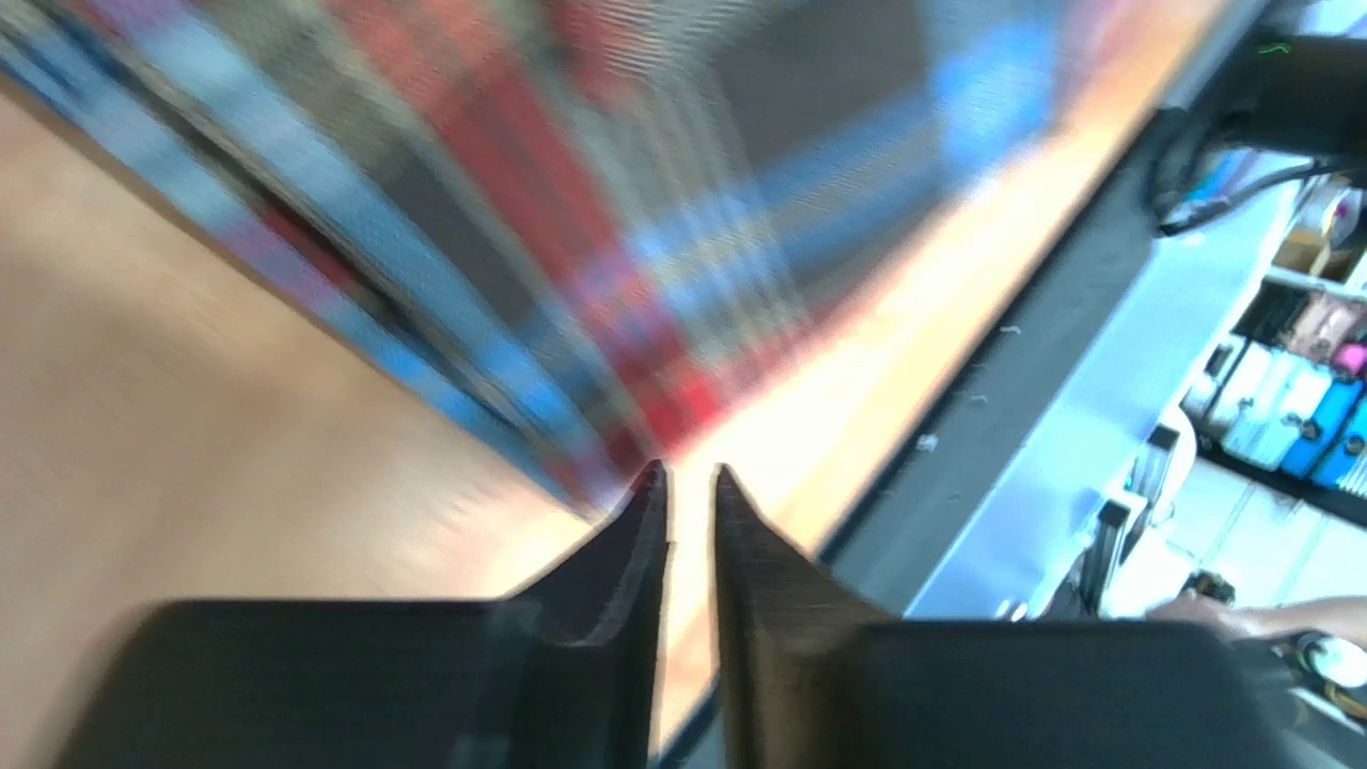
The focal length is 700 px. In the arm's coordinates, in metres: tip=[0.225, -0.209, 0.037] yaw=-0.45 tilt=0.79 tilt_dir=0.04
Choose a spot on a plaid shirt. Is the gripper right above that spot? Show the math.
Plaid shirt: at (571, 193)
Going straight down, the gripper lands at: (638, 443)
Offset right in the image ~ -0.015 m
Offset up in the image ~ 0.061 m
Image right, in the arm's axes = (cos(yaw), sin(yaw)) = (cos(-0.45), sin(-0.45)) = (0.900, -0.435)
Image up, in the arm's axes = (-sin(yaw), cos(yaw)) = (0.435, 0.900)
Move = offset right * image right + offset up * image up = -0.015 * (0.900, -0.435) + 0.061 * (0.435, 0.900) = (0.013, 0.061) m
Goal = tip + move = (0.225, -0.209) + (0.013, 0.061) = (0.238, -0.148) m
Distance to move = sqrt(0.013**2 + 0.061**2) = 0.062 m
Lined up (within 0.02 m)? 0.062 >= 0.02, so no
